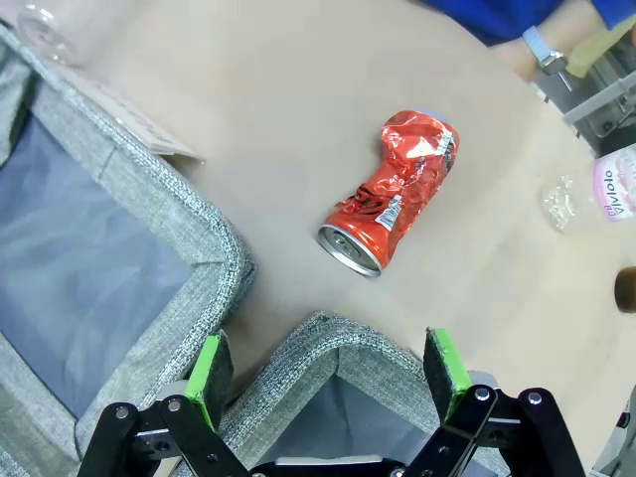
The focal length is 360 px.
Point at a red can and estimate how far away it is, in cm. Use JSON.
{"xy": [394, 194], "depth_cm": 23.6}
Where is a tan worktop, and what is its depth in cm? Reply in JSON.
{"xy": [297, 90], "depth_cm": 27.6}
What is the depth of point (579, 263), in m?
0.299
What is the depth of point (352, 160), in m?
0.275
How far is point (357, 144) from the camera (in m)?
0.278
